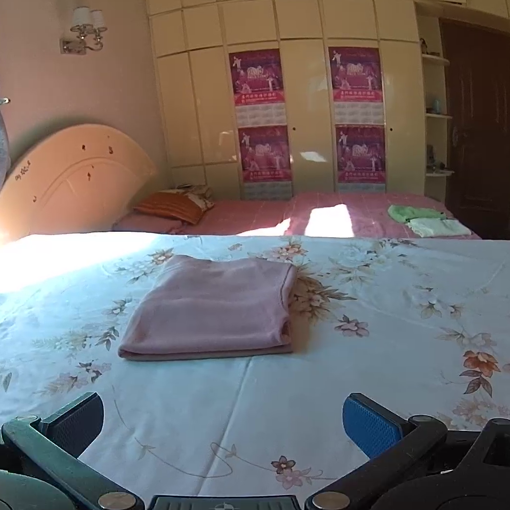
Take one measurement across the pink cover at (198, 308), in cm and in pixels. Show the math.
Physical span ≈ 23.5 cm
Edge pixels: (137, 306), (288, 313)
Span in the image = sqrt((288 - 137)^2 + (313 - 306)^2) = 151 px
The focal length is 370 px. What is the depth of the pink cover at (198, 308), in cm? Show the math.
Depth = focal length * physical span / span in the image = 370 * 23.5 / 151 = 57.6 cm
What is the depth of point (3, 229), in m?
1.210
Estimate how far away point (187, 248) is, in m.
0.866
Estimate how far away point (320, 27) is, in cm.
200.7
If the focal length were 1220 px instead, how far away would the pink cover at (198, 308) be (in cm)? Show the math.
Depth = focal length * physical span / span in the image = 1220 * 23.5 / 151 = 189.9 cm
